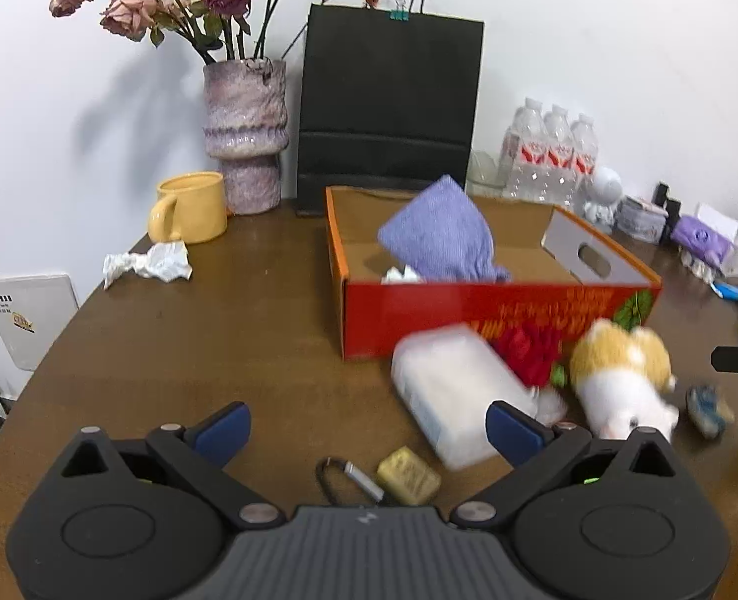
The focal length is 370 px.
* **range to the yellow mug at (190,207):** 16.6 in
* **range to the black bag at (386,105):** 18.8 in
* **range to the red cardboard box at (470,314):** 10.6 in
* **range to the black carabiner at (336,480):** 7.6 in
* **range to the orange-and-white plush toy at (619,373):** 8.3 in
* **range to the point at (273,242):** 18.1 in
